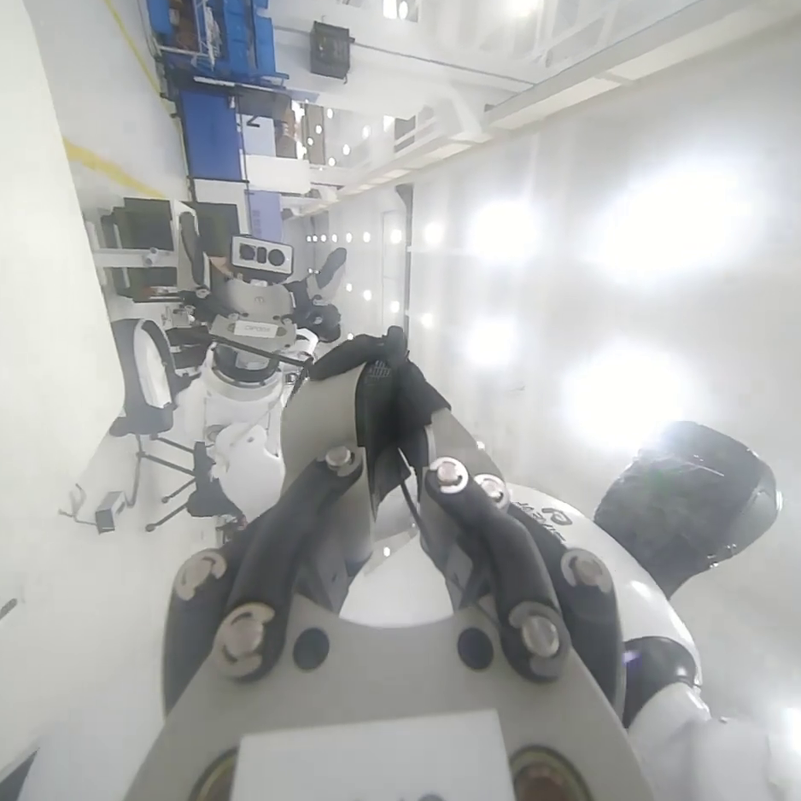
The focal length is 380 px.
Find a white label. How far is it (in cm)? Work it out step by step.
Position in the image: (436, 773)
Endpoints: (236, 771), (509, 771)
Size in pixels = 509 − 236 = 273 px
Physical size ≈ 3.4 cm
Distance = focal length × physical size ÷ size in pixels = 380 × 3.4 ÷ 273 = 4.7 cm
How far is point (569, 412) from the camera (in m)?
4.622
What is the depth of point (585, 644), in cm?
6.4
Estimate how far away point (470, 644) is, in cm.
6.2
